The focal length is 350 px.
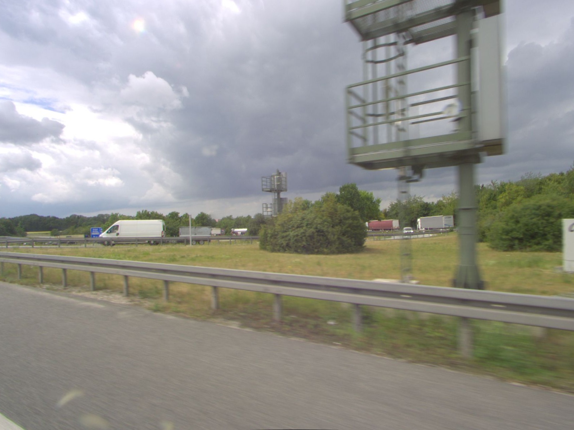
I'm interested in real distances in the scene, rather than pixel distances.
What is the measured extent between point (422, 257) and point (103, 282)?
623 inches

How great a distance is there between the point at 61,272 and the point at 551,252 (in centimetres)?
2344

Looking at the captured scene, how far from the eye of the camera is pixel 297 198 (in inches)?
936

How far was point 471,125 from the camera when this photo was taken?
199 inches

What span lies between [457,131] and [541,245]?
1926cm

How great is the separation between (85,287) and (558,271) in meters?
14.4

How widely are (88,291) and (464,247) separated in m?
7.93

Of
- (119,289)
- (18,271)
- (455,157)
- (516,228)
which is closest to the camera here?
(455,157)

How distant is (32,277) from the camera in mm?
10311

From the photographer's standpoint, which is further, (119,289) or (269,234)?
(269,234)

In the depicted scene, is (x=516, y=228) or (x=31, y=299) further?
(x=516, y=228)

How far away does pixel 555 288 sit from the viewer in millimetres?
8389

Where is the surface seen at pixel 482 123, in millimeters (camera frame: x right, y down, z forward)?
(2706, -1219, 4831)

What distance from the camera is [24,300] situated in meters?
7.05

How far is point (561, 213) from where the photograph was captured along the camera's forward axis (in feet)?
67.6

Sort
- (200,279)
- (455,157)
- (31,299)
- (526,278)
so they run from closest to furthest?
1. (455,157)
2. (200,279)
3. (31,299)
4. (526,278)

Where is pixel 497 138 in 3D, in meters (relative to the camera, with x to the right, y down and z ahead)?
(2.84, -0.99, 4.72)

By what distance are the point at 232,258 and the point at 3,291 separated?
9424mm

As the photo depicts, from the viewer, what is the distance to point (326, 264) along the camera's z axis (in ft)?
45.7

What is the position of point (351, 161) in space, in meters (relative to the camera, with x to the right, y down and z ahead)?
(1.05, -0.85, 5.78)

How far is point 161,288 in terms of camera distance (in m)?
8.38

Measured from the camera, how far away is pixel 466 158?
17.6 feet

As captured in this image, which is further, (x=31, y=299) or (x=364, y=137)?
(x=31, y=299)
